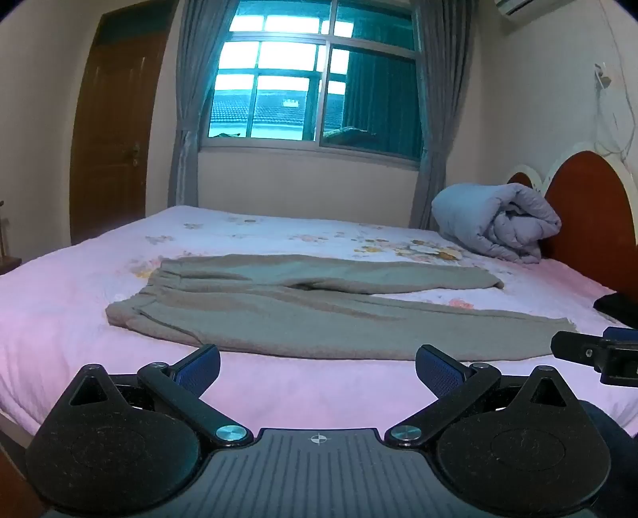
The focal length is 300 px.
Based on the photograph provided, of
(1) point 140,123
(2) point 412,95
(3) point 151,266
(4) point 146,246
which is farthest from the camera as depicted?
(2) point 412,95

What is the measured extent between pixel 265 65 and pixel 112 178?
1.385 meters

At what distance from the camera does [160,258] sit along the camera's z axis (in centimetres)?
66.4

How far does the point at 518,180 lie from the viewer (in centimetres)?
137.6

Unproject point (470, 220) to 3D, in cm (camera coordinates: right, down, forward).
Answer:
(60.9, -22.8, 109.0)

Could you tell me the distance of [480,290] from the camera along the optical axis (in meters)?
0.660

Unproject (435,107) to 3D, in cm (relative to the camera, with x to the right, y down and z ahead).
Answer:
(78.6, -115.7, 170.3)

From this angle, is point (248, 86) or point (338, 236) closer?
point (338, 236)

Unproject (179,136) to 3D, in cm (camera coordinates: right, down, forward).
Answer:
(-90.1, -89.6, 160.5)

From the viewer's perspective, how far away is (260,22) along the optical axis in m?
1.564

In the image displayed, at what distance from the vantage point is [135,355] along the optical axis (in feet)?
0.941

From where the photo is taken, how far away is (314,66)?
5.731 ft

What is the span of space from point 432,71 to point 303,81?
917 millimetres

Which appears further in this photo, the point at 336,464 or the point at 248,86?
the point at 248,86

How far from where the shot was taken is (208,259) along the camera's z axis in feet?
2.088

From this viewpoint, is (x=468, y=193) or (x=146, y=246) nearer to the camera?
(x=146, y=246)

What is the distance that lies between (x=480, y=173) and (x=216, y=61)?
2038 millimetres

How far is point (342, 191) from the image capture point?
1.932m

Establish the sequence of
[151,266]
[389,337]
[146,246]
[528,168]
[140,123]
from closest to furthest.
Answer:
[389,337] → [151,266] → [146,246] → [528,168] → [140,123]

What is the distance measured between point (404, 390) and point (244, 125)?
2.043 metres

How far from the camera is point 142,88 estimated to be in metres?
1.546

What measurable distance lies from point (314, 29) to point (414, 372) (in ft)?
7.613

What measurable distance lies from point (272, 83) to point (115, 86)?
4.100ft
